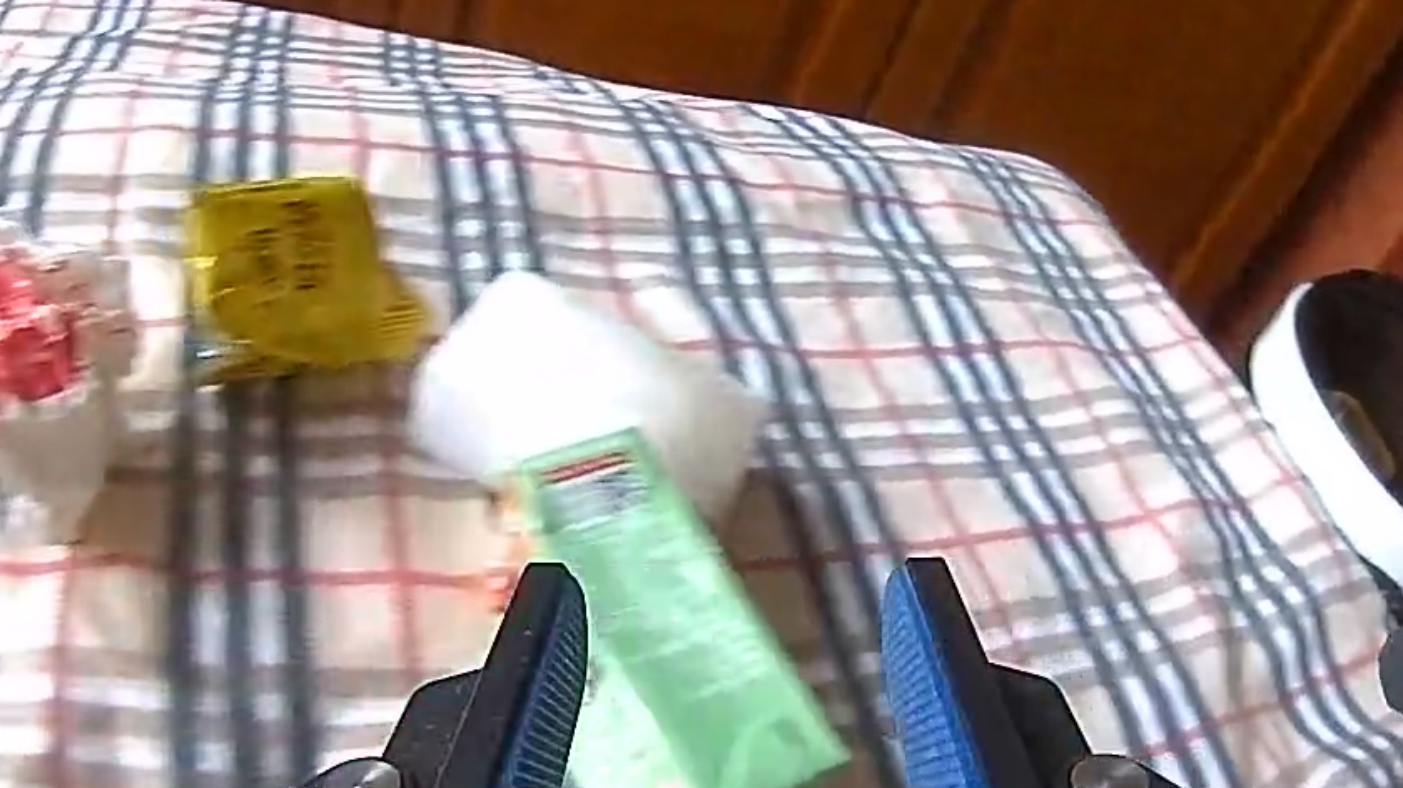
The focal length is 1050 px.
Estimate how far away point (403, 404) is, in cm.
28.3
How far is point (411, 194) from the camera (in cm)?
33.8
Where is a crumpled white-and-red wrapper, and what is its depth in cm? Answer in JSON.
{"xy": [10, 363], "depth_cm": 18.6}
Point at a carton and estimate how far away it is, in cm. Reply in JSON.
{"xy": [695, 671], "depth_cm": 18.5}
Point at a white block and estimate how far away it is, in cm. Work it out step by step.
Location: (578, 396)
Edges: (434, 345), (739, 488)
Size in pixels = √((739 - 434)² + (488 - 345)²) = 337 px
Real size ≈ 8.7 cm
Depth = focal length · real size / size in pixels = 1050 · 8.7 / 337 = 27.1 cm
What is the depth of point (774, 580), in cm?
28.4
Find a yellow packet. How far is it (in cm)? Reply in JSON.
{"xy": [286, 279], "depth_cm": 24.4}
